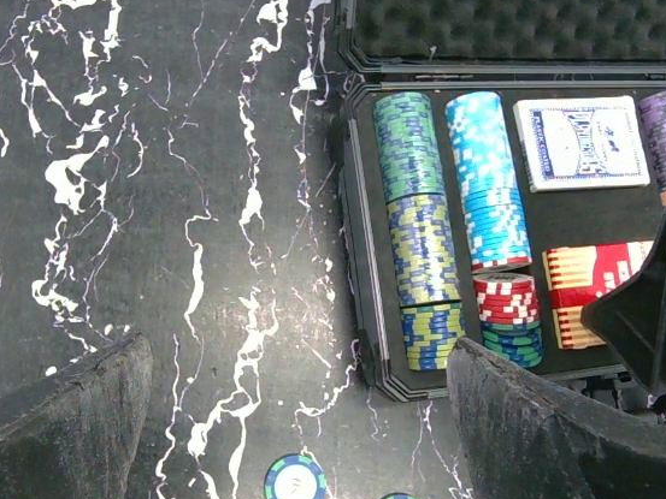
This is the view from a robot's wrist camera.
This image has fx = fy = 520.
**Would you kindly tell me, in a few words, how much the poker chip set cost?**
Sorry, the photo can't show that.

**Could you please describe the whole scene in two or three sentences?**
An open case with a dark lining sits on a black surface with white marble-like veins, holding rows of colourful poker chips and packs of playing cards. A couple of loose chips lie on the surface near the bottom of the view. Dark gripper fingers are visible at the lower edges of the photo.

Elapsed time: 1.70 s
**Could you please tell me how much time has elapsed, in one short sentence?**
The elapsed time is 1.70 s.

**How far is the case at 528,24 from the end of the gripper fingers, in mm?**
339 millimetres.

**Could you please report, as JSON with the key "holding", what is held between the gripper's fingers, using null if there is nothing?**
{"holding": null}

